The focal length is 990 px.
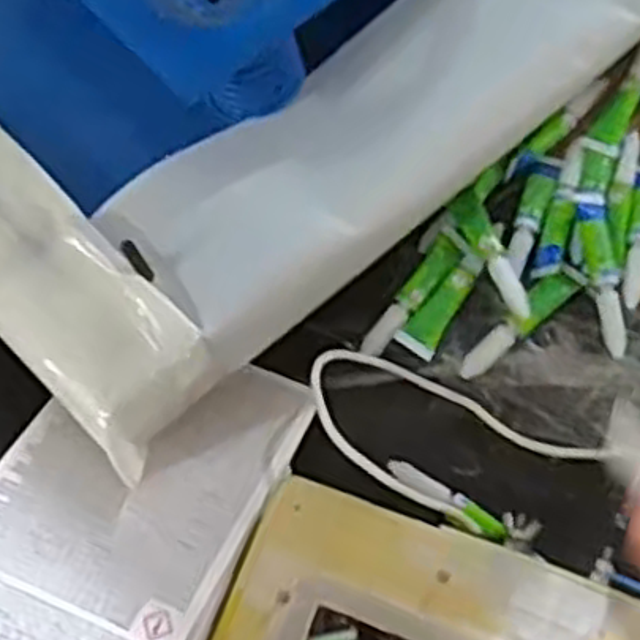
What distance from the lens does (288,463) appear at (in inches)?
18.46

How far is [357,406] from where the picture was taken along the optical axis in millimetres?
481

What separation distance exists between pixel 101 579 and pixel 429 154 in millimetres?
231

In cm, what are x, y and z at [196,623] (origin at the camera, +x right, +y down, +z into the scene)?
(-4.9, 12.2, 41.6)

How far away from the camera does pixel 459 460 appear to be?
0.47m

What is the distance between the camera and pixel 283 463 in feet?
1.54

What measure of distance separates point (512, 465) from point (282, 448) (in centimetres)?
10.9

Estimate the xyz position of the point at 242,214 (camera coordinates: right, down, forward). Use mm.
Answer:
(-33, -46, 432)

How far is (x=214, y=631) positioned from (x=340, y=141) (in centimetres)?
21.5

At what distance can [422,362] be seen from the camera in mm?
492

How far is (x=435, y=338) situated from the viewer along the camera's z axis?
48.8 centimetres

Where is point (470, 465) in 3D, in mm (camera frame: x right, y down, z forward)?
(71, 68, 473)

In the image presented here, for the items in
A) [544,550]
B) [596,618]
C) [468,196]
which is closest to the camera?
[596,618]

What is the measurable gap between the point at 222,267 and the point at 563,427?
18.0 centimetres

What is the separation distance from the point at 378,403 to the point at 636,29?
0.728 ft

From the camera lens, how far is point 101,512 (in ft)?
1.46

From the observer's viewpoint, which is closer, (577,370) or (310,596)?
(310,596)

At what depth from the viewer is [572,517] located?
1.487 ft

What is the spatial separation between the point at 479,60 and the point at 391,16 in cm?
4.7

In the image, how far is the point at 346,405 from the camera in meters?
0.48

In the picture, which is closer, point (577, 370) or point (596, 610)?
point (596, 610)

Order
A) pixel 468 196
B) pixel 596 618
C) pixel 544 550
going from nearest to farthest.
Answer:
pixel 596 618, pixel 544 550, pixel 468 196

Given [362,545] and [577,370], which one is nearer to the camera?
[362,545]
